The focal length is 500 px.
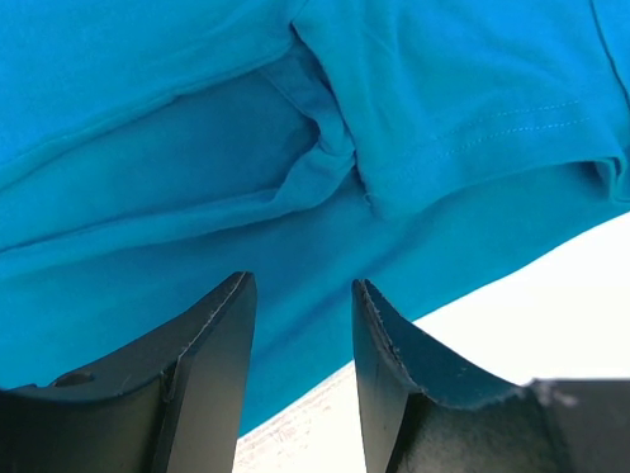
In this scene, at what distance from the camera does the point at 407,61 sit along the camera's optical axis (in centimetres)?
17.8

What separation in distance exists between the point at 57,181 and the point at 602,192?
0.749ft

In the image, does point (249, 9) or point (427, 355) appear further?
point (249, 9)

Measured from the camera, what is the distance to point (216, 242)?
0.568 ft

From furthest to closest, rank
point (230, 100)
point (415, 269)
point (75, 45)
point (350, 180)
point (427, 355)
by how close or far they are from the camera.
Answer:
point (415, 269), point (350, 180), point (230, 100), point (75, 45), point (427, 355)

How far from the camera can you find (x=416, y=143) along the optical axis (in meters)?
0.186

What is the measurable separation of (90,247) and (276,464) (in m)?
0.119

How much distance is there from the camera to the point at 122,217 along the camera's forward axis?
16.0 centimetres

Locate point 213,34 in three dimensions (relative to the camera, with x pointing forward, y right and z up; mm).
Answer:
(153, -31, 62)

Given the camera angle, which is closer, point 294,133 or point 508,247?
point 294,133

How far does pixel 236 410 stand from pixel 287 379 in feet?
0.227

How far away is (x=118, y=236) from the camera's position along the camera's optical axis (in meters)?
0.158

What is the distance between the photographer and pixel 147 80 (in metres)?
0.150

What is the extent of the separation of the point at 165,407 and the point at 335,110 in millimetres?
121

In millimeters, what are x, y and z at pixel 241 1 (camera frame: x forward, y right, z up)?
(154, -23, 73)

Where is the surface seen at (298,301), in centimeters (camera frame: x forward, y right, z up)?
(19.0, -0.6, -2.4)

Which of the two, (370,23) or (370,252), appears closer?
(370,23)

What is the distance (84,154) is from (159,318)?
6.0 cm

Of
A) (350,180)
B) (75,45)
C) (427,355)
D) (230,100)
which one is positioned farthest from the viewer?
(350,180)

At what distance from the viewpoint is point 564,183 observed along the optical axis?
22.3 cm

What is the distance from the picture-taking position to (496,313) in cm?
22.9

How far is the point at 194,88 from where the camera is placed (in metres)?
0.154

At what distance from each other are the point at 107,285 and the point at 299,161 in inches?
2.99
